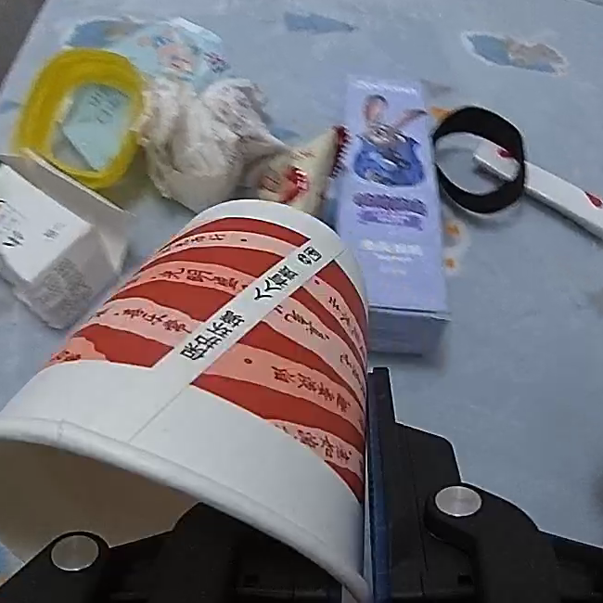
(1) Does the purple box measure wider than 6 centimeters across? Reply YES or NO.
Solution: NO.
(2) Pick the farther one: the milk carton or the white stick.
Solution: The white stick.
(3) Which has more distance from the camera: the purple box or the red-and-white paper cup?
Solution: The purple box.
